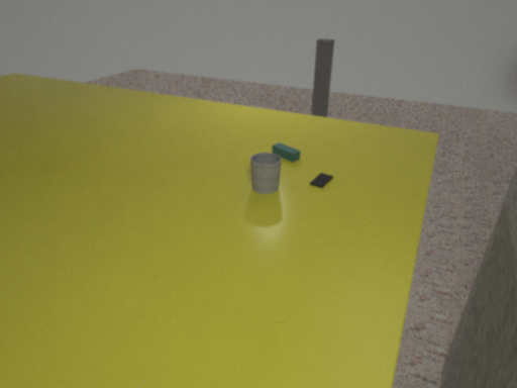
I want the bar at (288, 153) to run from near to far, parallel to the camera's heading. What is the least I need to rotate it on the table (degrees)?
about 41°
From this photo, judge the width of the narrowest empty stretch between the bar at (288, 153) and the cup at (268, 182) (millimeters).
about 113 millimetres
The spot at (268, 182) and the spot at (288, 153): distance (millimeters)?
about 173 millimetres
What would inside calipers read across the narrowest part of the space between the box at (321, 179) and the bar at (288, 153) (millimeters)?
about 88 millimetres
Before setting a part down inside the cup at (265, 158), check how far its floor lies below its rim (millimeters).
about 62 millimetres
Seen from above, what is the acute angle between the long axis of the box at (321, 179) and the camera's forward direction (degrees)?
about 32°
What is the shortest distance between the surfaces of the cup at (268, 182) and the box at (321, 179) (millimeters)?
about 65 millimetres
